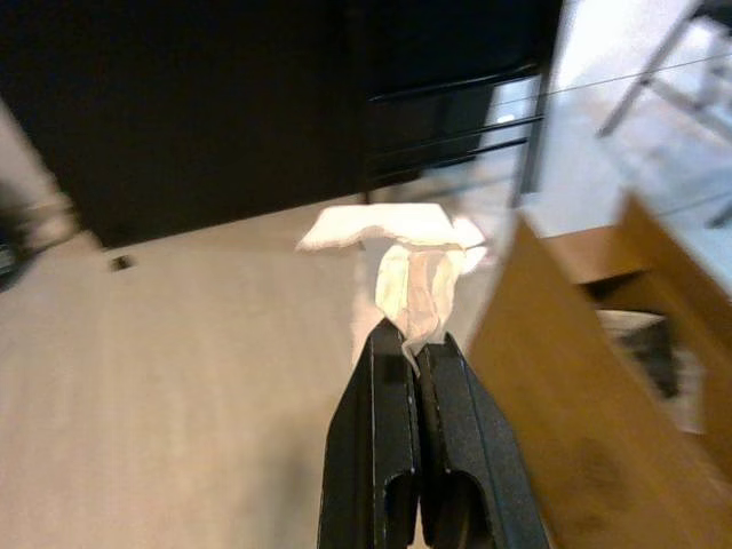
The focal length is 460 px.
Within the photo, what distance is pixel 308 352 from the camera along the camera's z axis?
88.8 cm

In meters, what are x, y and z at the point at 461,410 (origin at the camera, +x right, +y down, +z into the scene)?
(0.015, 0.022, 0.073)

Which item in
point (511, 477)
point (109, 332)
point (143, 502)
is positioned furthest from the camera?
point (109, 332)

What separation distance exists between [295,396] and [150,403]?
0.257 m

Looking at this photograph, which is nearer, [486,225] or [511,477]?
[511,477]

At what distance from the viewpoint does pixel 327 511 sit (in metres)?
0.062

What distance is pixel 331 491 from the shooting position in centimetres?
6.3

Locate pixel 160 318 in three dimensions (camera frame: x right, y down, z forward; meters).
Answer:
(-0.403, 0.098, 0.921)

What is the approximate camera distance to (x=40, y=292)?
0.948 metres

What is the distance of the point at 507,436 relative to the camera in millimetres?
71

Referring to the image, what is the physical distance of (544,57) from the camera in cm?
88.6

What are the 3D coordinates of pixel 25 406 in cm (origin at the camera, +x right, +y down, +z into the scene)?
(-59.4, 24.1, 82.0)

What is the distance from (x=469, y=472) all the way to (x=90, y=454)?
901 millimetres

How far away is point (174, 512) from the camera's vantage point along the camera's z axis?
73.5 centimetres

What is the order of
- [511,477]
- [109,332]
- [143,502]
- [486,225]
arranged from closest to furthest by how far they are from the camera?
1. [511,477]
2. [143,502]
3. [109,332]
4. [486,225]

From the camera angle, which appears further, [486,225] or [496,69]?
[486,225]

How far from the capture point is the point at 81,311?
92.4 cm

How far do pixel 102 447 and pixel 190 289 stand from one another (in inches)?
12.70

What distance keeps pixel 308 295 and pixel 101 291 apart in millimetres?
422

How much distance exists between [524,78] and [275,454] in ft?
2.771

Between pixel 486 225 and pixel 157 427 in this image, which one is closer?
pixel 157 427

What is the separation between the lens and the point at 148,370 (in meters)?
0.863
